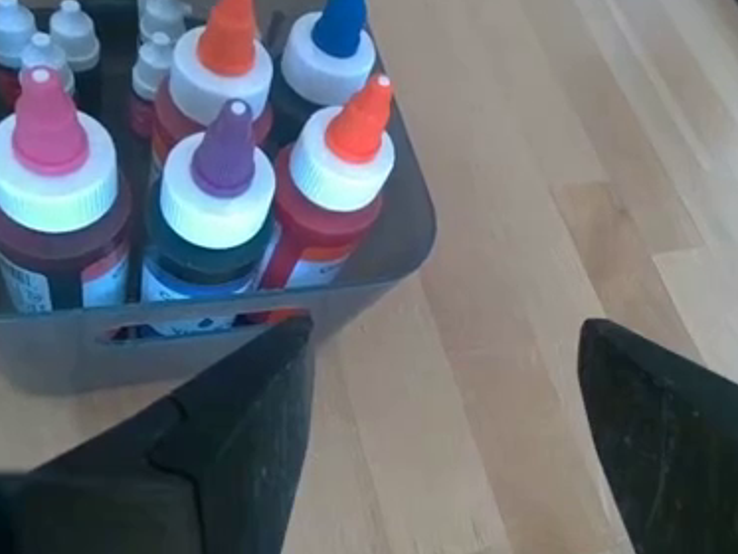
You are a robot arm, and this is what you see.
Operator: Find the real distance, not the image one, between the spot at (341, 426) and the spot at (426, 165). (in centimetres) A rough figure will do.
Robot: approximately 14 centimetres
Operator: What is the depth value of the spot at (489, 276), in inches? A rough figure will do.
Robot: approximately 12 inches
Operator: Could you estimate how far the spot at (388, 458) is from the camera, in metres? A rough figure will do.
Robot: approximately 0.25 metres
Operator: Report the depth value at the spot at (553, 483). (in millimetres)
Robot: approximately 261 millimetres
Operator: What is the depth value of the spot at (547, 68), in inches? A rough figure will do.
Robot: approximately 16 inches
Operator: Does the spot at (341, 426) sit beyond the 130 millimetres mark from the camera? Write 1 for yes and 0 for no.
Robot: 1
